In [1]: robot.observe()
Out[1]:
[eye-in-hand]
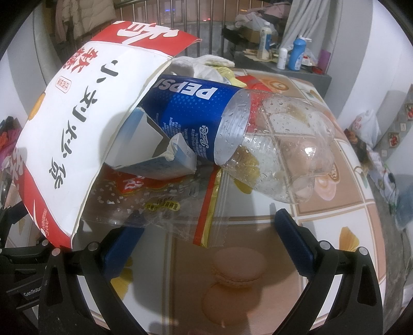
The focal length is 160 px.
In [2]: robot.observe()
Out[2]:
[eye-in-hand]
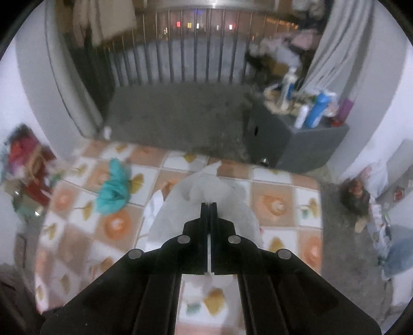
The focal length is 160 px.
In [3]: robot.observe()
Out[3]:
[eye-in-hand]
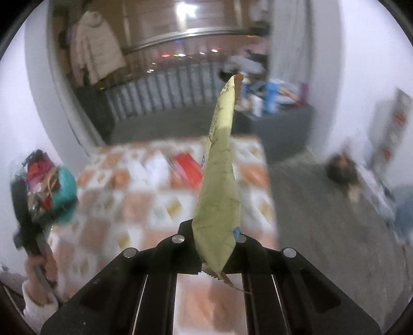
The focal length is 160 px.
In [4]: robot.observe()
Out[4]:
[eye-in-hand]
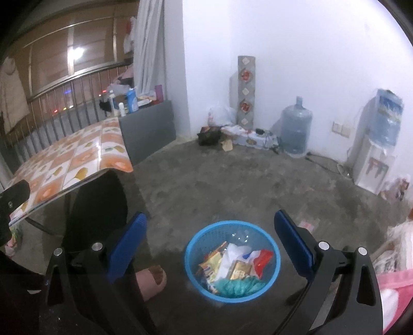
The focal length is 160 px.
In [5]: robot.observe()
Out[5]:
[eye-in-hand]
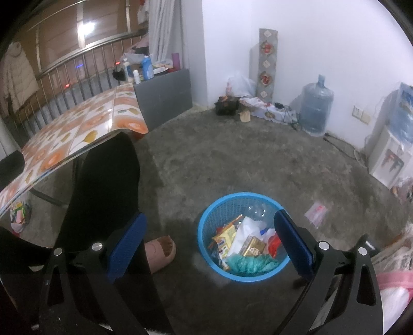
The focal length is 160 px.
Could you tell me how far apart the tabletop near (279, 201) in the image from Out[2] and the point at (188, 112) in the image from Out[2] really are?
1223 mm
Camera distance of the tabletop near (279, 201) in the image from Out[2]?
298 mm
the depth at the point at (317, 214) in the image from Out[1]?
116 mm
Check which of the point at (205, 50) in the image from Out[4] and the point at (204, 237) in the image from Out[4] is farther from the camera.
the point at (205, 50) in the image from Out[4]
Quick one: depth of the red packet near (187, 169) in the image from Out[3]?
425 mm
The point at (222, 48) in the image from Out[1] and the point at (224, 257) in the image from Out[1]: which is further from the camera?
the point at (222, 48) in the image from Out[1]
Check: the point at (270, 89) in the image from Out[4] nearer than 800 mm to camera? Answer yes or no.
no
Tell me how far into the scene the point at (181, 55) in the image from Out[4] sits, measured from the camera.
1044 mm
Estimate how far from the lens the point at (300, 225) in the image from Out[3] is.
680 mm
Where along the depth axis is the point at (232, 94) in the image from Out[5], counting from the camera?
1244 mm
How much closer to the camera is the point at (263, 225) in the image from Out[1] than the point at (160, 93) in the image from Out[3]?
1904 mm
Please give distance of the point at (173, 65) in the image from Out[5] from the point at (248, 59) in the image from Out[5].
746 mm
